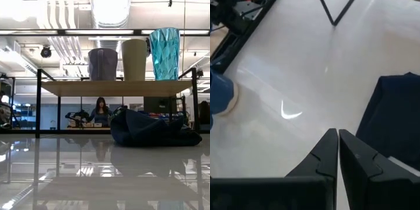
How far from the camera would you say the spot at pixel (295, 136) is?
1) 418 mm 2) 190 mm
1

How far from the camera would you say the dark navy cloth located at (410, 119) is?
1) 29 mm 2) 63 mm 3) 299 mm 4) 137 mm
3

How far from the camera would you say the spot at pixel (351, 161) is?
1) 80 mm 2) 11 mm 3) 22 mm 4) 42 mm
1

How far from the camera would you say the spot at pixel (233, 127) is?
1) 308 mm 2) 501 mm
2

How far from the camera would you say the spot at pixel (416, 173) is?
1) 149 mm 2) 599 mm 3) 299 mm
3

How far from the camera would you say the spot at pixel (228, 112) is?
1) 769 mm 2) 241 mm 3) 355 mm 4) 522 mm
4

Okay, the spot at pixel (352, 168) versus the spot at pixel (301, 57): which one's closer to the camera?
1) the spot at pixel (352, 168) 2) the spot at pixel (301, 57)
1

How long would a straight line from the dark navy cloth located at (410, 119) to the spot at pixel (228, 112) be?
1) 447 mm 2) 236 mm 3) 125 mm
1

